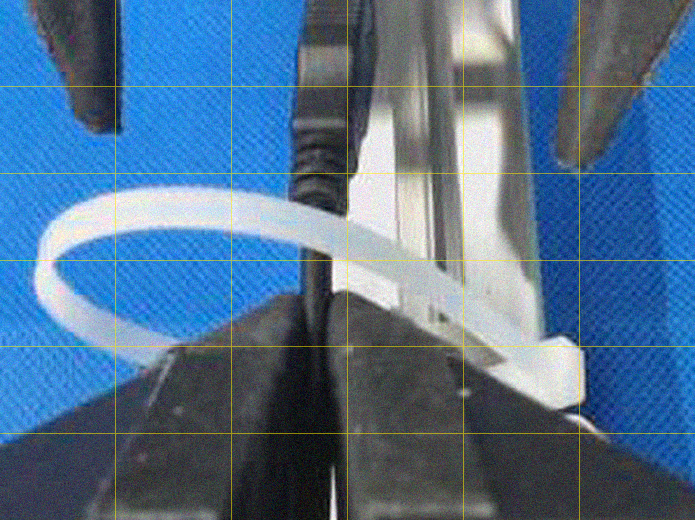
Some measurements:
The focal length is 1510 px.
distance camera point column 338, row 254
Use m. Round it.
0.16m
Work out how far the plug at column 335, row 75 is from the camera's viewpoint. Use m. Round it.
0.17m
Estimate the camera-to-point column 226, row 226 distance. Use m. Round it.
0.15m
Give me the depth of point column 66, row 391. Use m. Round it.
0.23m
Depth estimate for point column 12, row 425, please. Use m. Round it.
0.23m
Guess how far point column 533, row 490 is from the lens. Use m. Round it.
0.09m
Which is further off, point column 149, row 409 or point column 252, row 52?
point column 252, row 52
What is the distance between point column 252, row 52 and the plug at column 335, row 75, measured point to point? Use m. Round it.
0.09m
